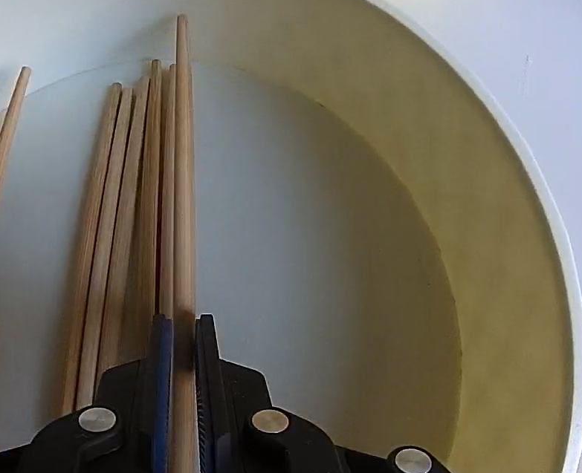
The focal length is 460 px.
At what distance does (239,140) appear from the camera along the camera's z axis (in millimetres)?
168

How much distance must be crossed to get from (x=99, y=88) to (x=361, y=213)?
124 mm

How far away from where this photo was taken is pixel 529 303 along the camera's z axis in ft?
0.33

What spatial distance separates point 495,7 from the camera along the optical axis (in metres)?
0.22

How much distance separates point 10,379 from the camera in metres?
0.14

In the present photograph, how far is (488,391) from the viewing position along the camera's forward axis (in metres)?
0.12

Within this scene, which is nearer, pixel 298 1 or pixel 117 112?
pixel 298 1

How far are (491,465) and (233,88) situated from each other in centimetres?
15.9

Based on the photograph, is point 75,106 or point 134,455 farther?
point 75,106

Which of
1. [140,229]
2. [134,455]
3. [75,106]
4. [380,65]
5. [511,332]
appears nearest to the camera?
[134,455]

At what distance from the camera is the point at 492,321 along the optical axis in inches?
4.69

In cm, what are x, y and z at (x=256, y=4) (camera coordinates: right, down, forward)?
(-0.8, -7.9, 14.3)

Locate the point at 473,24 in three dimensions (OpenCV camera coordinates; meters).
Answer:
(0.103, -0.109, 0.212)

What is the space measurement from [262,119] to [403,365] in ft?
0.33

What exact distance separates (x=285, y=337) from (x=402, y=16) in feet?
0.34

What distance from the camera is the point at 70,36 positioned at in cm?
16.6

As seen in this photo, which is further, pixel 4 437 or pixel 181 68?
pixel 181 68

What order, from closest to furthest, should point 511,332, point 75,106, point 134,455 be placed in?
point 134,455
point 511,332
point 75,106

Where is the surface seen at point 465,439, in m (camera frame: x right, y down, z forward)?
(0.056, 0.060, 0.122)

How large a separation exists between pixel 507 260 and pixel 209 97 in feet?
0.41

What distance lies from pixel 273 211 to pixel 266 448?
0.10 metres

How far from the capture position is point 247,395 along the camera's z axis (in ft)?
0.30

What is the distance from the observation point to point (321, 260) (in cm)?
15.2
